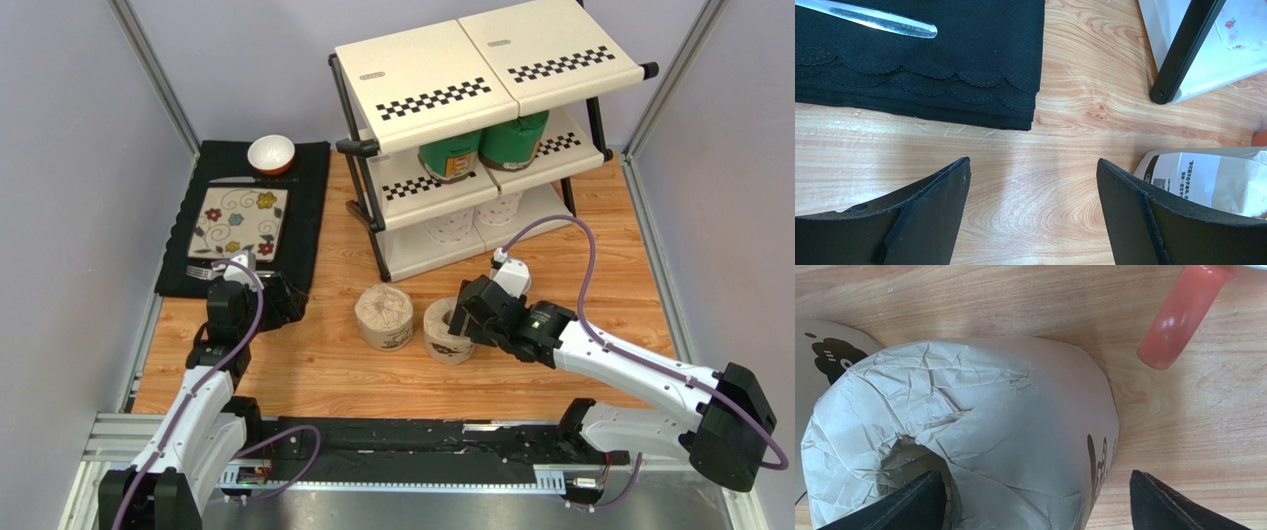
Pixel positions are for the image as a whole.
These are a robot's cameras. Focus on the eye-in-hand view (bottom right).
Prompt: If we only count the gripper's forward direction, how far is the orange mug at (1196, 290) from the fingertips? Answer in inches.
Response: Something like 1.2 in.

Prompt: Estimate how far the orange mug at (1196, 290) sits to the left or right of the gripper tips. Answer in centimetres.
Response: It's 4.9 cm to the right.

